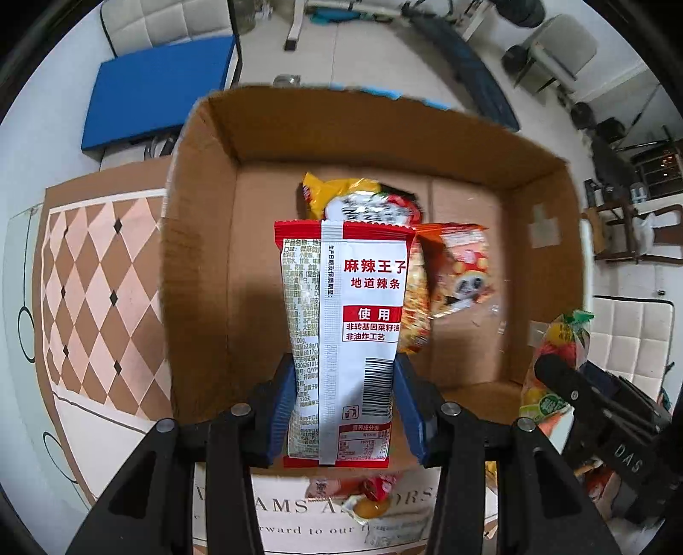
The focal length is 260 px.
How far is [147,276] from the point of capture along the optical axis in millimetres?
210

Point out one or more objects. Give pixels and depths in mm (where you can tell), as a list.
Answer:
- open cardboard box [201, 239]: 161 mm
- blue mat [158, 90]

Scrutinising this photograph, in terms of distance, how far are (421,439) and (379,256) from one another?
0.072 meters

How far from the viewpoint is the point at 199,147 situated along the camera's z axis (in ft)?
0.443

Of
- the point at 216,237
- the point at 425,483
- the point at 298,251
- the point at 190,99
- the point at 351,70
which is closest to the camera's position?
the point at 298,251

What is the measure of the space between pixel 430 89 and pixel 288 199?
1424 millimetres

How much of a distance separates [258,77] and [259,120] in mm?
1240

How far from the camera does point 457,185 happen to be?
25.0cm

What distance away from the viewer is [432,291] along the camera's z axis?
0.221m

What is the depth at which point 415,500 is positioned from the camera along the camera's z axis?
0.837 feet

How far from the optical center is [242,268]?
21.7 cm

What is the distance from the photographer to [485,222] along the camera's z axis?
0.841 ft

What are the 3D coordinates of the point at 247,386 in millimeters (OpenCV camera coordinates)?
(-88, 88, 218)

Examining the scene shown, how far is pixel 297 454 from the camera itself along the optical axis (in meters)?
0.111

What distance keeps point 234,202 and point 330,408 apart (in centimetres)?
19.3

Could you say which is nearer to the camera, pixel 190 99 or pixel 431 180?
pixel 431 180

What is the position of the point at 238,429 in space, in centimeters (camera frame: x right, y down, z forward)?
(-3.1, 4.1, 6.5)

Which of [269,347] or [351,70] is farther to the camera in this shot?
[351,70]
